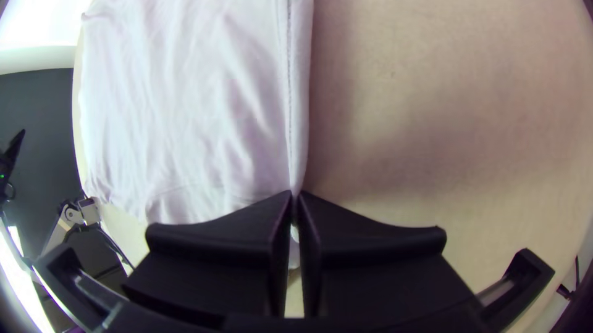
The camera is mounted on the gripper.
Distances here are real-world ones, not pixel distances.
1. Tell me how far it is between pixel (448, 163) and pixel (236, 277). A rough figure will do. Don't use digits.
Four inches.
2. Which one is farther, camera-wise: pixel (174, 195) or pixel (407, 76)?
Pixel (174, 195).
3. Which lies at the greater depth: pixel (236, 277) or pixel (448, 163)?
Pixel (448, 163).
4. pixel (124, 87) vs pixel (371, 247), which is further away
Pixel (124, 87).
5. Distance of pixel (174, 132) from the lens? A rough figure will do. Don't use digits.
Six inches.
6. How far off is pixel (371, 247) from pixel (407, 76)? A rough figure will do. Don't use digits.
Three inches.
